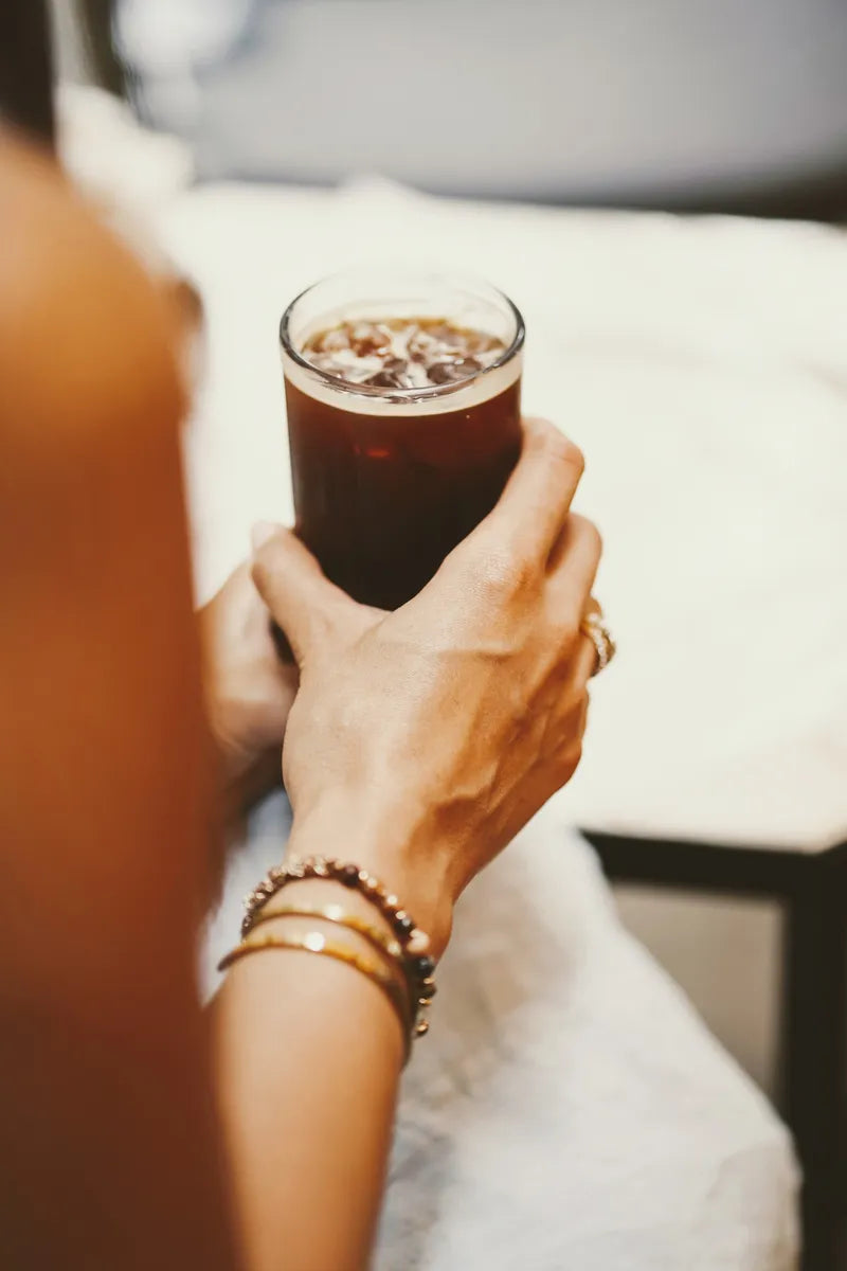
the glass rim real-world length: 8.1 centimeters
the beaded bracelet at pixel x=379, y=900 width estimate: 5.6 centimeters
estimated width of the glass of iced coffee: 8.2 centimeters
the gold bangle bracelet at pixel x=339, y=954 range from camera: 55.2 centimeters
